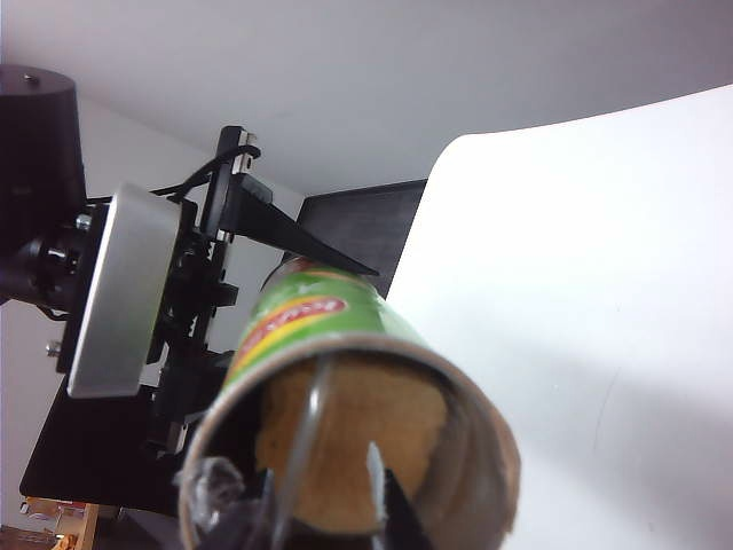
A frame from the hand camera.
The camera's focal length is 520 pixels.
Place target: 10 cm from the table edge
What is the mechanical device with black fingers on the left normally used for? It is used for gripping and moving objects.
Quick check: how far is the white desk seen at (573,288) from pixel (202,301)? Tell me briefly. About 266 mm, straight-line.
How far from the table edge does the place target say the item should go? 10 cm
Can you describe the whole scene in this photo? A black and silver robot gripper is next to an open cardboard tube with a green, yellow and red label. A smooth white surface fills the right side, with plain pale walls or ceiling behind it. The view is tilted, and some cluttered items show in the bottom left corner.
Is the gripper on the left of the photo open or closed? Open, around the tube.
